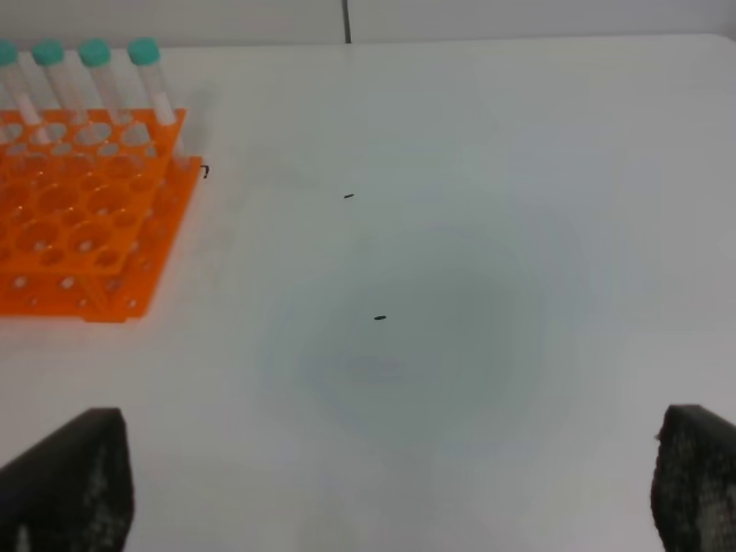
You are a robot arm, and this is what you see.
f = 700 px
Please report the distance between the lens and point [365, 20]. [inches] Reply in plain English. From where the picture was taken, point [365, 20] is about 27.3 inches away.
What's the camera's distance to the rack, in inches? Reply in plain English. The distance from the camera to the rack is 19.0 inches.
